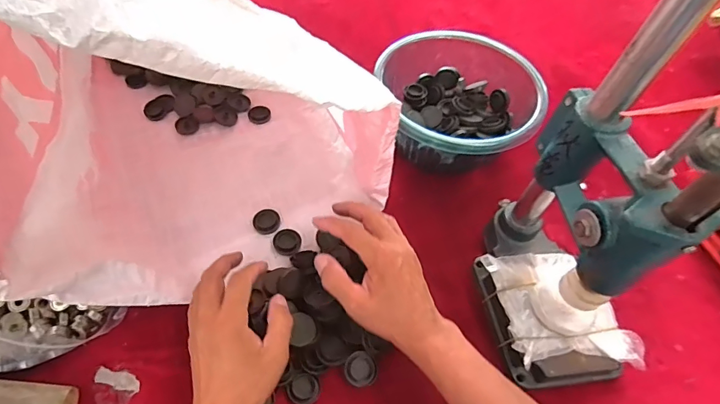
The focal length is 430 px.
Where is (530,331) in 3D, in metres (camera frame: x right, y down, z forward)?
(0.168, 0.130, 0.444)

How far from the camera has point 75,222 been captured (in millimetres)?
442

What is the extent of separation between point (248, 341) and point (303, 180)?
257 mm

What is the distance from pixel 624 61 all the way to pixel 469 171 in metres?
0.270

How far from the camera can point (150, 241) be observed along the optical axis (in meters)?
0.471

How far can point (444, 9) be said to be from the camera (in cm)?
83.4

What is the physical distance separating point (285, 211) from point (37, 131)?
269 mm

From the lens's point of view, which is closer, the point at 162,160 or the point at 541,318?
the point at 541,318

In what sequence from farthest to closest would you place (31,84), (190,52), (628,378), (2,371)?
(628,378) → (2,371) → (31,84) → (190,52)

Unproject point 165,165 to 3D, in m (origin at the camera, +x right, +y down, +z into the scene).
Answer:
(-0.263, -0.049, 0.560)

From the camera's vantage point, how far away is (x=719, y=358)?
0.482 meters

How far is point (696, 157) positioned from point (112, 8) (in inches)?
12.67

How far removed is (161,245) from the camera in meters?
0.470

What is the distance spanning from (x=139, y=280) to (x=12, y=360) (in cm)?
13.5

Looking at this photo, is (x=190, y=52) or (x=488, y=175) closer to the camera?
(x=190, y=52)

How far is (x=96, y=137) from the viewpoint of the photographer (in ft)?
1.854

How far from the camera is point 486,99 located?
648 millimetres

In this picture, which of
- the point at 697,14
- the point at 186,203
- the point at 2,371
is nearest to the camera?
the point at 697,14

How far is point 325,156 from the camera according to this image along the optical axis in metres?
0.582

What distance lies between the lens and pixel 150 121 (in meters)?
0.596

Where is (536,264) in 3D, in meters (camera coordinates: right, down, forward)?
(0.190, 0.069, 0.489)

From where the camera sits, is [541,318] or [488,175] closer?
[541,318]

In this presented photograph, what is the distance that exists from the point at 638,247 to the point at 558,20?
60.5cm
